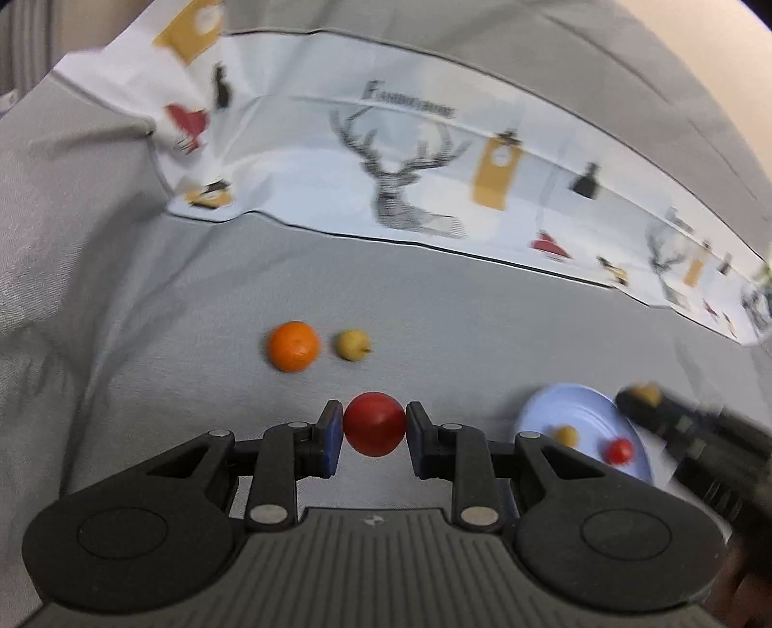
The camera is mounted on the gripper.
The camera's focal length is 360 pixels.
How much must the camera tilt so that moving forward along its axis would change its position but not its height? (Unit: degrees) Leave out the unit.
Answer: 49
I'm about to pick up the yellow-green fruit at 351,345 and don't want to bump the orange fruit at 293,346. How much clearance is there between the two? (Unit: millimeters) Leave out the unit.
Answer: 19
